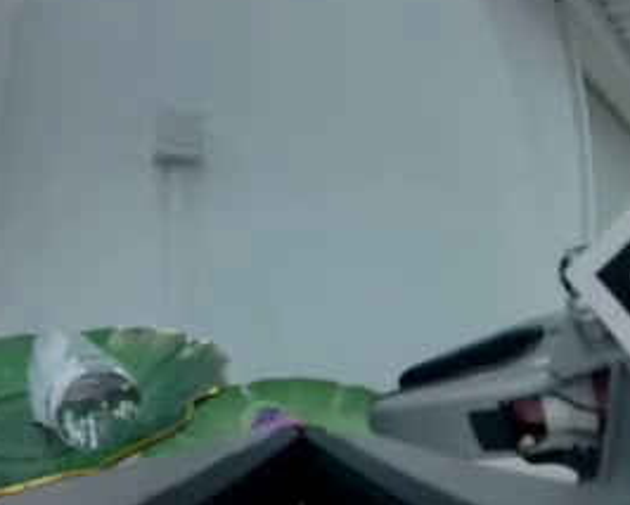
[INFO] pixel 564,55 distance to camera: 1.584m
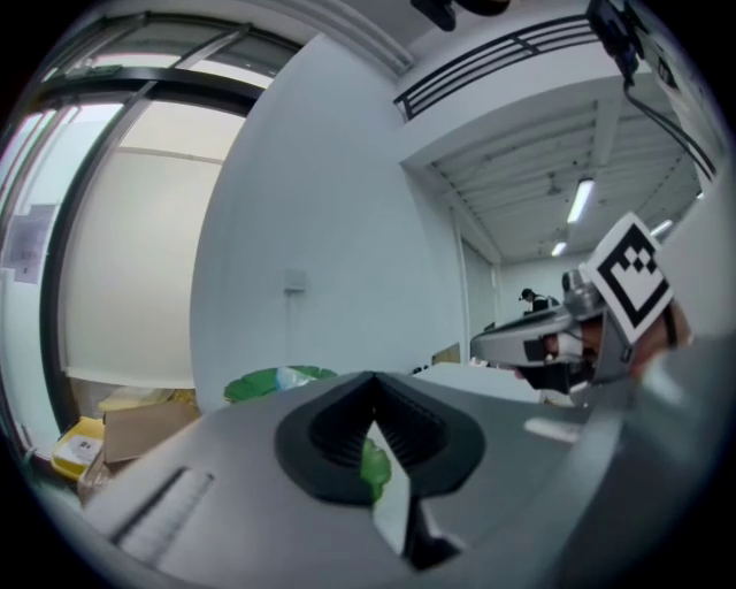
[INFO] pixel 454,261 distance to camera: 1.931m
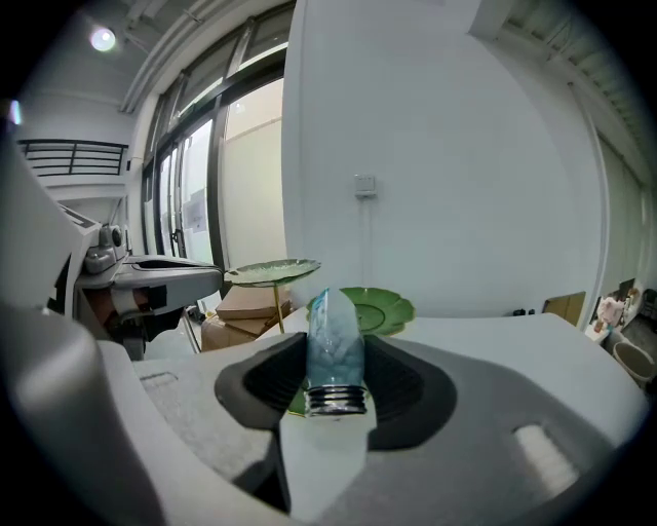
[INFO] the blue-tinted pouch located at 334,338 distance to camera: 0.091m
